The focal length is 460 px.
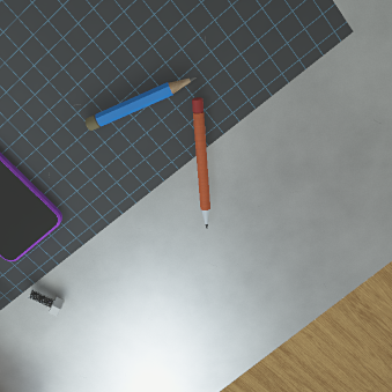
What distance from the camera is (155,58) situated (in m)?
0.351

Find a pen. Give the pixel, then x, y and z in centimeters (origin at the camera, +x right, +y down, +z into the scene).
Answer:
(201, 157), at (0.4, -3.1, 37.2)

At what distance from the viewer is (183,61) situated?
1.155 ft

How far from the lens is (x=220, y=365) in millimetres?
462

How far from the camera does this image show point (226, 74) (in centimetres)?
35.7

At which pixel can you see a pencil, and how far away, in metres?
[135,103], 0.353 metres

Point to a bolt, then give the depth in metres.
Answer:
(47,302), 0.418 metres

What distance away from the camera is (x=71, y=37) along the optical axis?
0.343 meters

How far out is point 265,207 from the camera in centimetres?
39.9

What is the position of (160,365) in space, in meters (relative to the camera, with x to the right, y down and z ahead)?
(-0.036, 0.171, 0.461)

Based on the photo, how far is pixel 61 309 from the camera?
1.424 feet

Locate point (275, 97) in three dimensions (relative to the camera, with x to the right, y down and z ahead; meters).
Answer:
(0.062, -0.077, 0.364)

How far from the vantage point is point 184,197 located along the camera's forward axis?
394 millimetres
